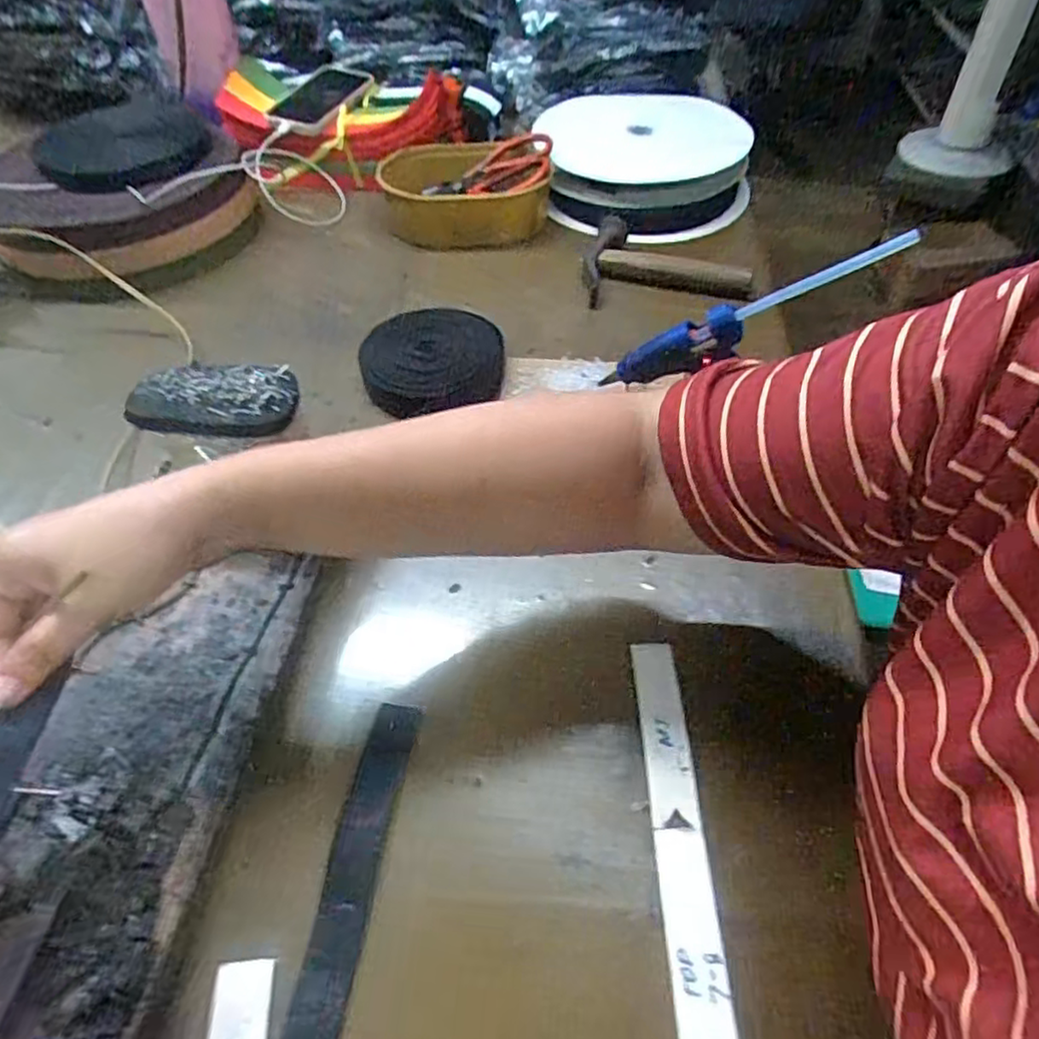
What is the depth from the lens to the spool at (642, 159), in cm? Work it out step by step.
Edge pixels: (534, 131), (754, 131)
Real span across the view: about 27.7 cm
Span in pixels = 754 - 534 = 220 px
Focal length: about 670 px
Distance from the camera = focal length * real span / span in pixels = 670 * 27.7 / 220 = 84.4 cm
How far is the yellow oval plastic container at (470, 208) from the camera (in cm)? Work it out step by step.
Edge pixels: (379, 189), (551, 169)
Real span across the view: about 19.9 cm
Span in pixels = sqrt((551 - 379)^2 + (189 - 169)^2) = 173 px
Distance from the camera = focal length * real span / span in pixels = 670 * 19.9 / 173 = 77.1 cm
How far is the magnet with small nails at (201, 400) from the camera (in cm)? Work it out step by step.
Edge pixels: (127, 397), (299, 403)
Real span across the view: about 10.7 cm
Span in pixels = sqrt((299 - 127)^2 + (403 - 397)^2) = 172 px
Distance from the camera = focal length * real span / span in pixels = 670 * 10.7 / 172 = 41.7 cm
